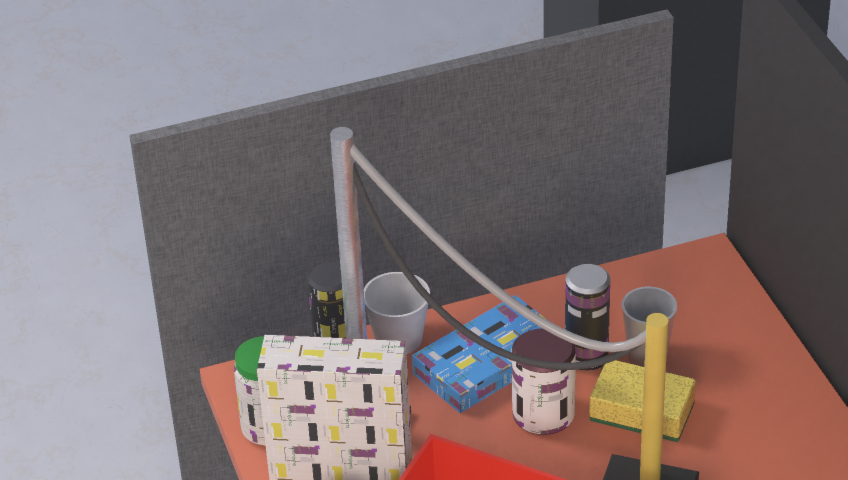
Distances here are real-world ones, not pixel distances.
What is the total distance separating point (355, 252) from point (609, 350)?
298 mm

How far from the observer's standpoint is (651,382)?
7.958ft

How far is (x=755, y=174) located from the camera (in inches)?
108.65

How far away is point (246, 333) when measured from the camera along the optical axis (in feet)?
9.830

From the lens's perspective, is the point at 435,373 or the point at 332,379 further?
the point at 435,373

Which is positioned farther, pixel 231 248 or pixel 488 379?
pixel 231 248

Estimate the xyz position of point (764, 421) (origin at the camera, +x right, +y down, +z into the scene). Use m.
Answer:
(0.402, 0.214, 2.622)

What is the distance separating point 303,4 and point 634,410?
2.223 metres

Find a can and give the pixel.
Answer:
(588, 308)

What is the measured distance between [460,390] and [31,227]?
1.692 meters

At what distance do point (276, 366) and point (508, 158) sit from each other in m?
0.647

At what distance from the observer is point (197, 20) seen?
4.614 m

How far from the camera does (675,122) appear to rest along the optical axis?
4.095m

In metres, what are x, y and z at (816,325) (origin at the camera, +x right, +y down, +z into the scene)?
(0.475, 0.103, 2.690)

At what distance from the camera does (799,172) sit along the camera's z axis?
2628 millimetres

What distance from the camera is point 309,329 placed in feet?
9.942

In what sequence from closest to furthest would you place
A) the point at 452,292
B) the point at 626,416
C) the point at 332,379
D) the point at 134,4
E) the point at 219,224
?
the point at 332,379 < the point at 626,416 < the point at 219,224 < the point at 452,292 < the point at 134,4

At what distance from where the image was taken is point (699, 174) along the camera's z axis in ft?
13.696
